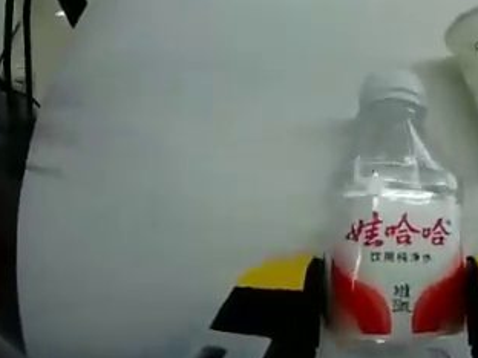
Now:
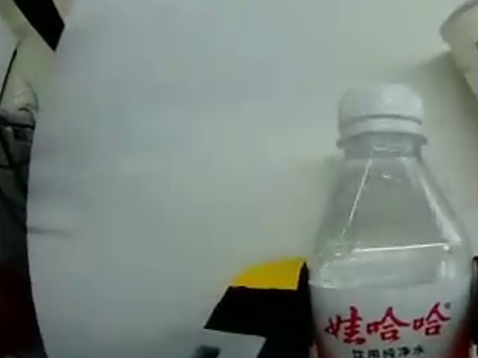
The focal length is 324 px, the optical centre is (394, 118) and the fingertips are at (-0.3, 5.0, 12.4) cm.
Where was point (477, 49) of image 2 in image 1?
[475, 49]
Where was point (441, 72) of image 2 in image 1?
[443, 74]
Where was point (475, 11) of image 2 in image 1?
[475, 17]
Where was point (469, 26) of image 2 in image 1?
[469, 30]
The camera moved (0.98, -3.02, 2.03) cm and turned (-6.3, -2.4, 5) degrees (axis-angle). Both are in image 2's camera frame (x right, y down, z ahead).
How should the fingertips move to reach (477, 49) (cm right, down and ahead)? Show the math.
Match in image 1: (475, 49)
Lens distortion: small
Without the rotation = (475, 49) rotated by (6.3, 2.4, -5) degrees = (484, 2)
Shift in y = 2 - 49 = -47 px
Pixels from centre = 2 - 118 = -116 px
Depth = (focal length * move down - pixels from centre * move ahead) / shift = (324 * (-3.02) - (-116) * 2.03) / (-47) = (-978.48 - (-235.48)) / (-47) = -743 / (-47) = 15.8 cm
Right of the camera: about 4.2 cm
Down from the camera: about -3.5 cm
From the fingertips = (right, down, depth) - fingertips = (4.2, -3.5, 15.8) - (-0.3, 5.0, 12.4) = (4.5, -8.5, 3.4) cm
Between the fingers? no
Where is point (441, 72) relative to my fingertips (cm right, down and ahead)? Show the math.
Match in image 1: (443, 74)
Lens distortion: small
Without the rotation = (443, 74) rotated by (6.3, 2.4, -5) degrees = (452, 32)
Shift in y = 32 - 72 = -40 px
Pixels from centre = 32 - 118 = -86 px
Depth = (focal length * move down - pixels from centre * move ahead) / shift = (324 * (-3.02) - (-86) * 2.03) / (-40) = (-978.48 - (-174.58)) / (-40) = -803.9 / (-40) = 20.1 cm
Right of the camera = (x - centre x) * depth / focal length = (441 - 394) * 20.1 / 324 = 2.9 cm
Down from the camera = (y - centre y) * depth / focal length = (72 - 118) * 20.1 / 324 = -2.9 cm
From the fingertips = (right, down, depth) - fingertips = (2.9, -2.9, 20.1) - (-0.3, 5.0, 12.4) = (3.2, -7.9, 7.7) cm
Between the fingers? no
